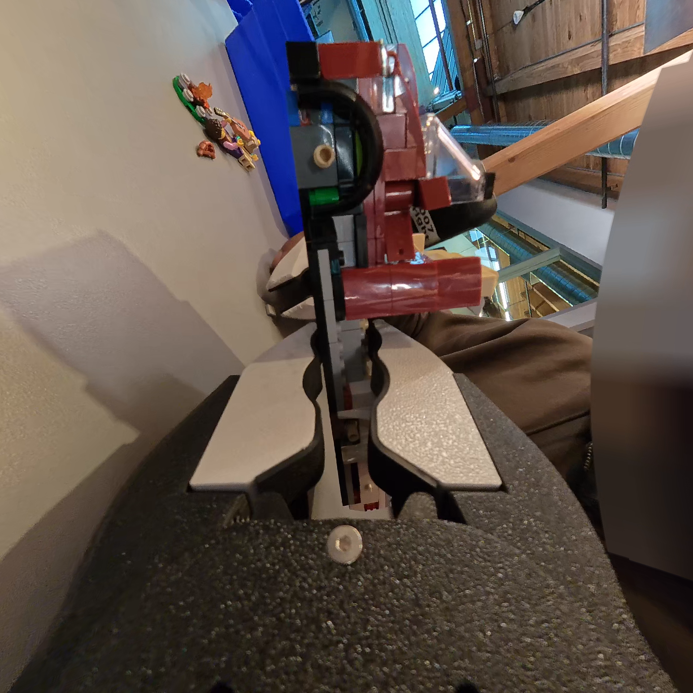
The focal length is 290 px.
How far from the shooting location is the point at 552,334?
0.36m

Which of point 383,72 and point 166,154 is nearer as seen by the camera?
point 383,72

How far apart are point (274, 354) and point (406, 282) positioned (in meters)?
0.05

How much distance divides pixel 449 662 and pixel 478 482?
32mm

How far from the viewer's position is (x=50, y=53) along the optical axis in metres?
0.13

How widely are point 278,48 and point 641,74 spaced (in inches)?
148.75

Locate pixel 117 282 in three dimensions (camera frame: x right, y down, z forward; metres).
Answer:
(-0.094, -0.027, 0.120)

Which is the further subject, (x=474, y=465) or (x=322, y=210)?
(x=322, y=210)

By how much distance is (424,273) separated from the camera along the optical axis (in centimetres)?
9.6

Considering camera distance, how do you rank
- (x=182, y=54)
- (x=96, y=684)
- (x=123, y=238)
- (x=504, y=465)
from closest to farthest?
(x=96, y=684)
(x=504, y=465)
(x=123, y=238)
(x=182, y=54)

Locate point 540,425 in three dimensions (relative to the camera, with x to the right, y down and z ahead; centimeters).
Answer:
(20.2, 8.2, 30.3)

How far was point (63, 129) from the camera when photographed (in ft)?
0.40

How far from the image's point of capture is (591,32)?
2919 mm

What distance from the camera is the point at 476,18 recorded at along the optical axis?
14.254 feet

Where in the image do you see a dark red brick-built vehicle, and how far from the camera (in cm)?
[375,187], 8.9 cm

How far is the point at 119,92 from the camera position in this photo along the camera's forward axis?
6.37 inches

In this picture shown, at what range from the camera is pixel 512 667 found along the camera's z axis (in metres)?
0.04

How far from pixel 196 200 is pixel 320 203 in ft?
0.48
